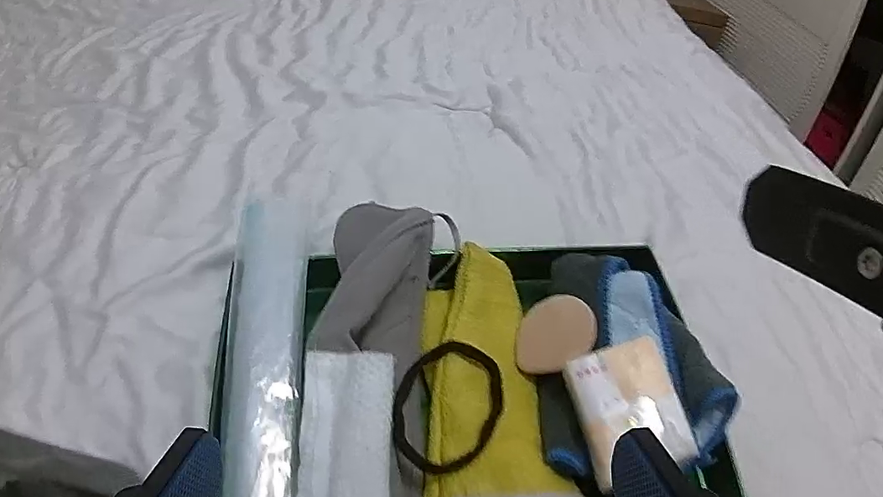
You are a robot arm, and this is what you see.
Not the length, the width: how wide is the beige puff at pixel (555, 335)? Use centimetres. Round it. 4 cm.
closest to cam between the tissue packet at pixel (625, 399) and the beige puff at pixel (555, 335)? The tissue packet.
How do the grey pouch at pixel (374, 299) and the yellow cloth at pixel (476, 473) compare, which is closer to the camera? The yellow cloth.
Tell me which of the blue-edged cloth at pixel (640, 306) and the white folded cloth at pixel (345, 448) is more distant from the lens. The blue-edged cloth.
